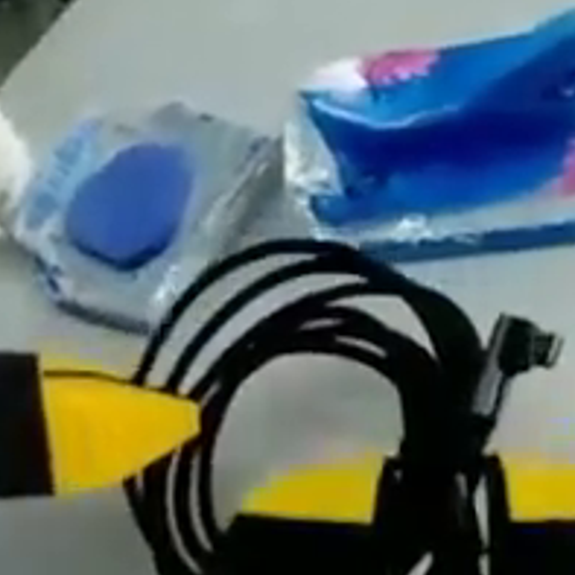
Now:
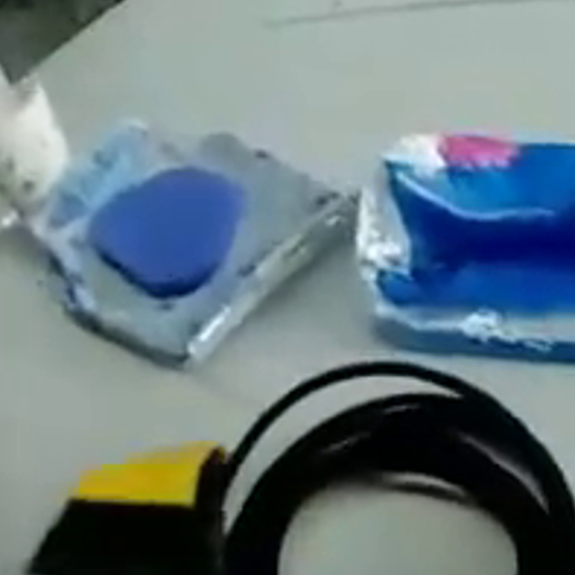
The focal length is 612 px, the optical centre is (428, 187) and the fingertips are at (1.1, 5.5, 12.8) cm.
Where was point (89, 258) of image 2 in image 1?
[65, 249]
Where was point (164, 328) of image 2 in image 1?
[132, 298]
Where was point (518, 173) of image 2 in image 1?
[434, 78]
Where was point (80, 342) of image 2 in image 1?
[71, 330]
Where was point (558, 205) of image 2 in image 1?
[463, 99]
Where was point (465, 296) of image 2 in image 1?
[394, 204]
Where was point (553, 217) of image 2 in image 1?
[459, 111]
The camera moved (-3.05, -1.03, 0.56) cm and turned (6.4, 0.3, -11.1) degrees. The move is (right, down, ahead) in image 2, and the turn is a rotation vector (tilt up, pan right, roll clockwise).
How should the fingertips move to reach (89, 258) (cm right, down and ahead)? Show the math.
In image 1: (65, 249)
Lens distortion: too large to triangulate
Estimated depth ≈ 30.1 cm
Right of the camera ≈ -18.9 cm
Down from the camera ≈ 4.0 cm
Offset = (right, down, depth) - fingertips = (-18.9, 4.0, 30.1) - (1.1, 5.5, 12.8) = (-20.0, -1.5, 17.3) cm
Between the fingers? no
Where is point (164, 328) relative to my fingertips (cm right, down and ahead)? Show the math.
In image 1: (132, 298)
Lens distortion: too large to triangulate
Estimated depth ≈ 23.7 cm
Right of the camera ≈ -11.2 cm
Down from the camera ≈ 6.0 cm
Offset = (right, down, depth) - fingertips = (-11.2, 6.0, 23.7) - (1.1, 5.5, 12.8) = (-12.3, 0.5, 10.9) cm
Between the fingers? no
